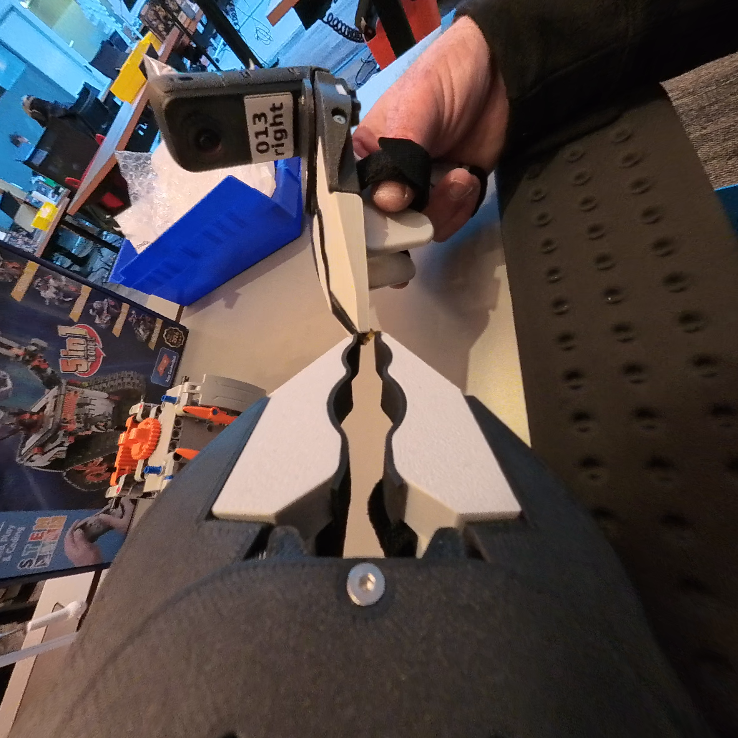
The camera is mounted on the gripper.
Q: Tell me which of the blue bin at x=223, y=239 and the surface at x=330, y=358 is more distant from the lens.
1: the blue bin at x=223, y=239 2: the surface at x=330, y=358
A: 1
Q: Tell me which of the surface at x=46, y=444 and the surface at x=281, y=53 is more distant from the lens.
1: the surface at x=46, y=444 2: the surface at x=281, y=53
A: 2
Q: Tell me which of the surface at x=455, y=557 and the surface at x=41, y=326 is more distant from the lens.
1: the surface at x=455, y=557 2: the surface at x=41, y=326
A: 2
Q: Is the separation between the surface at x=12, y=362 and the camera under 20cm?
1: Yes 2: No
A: 2
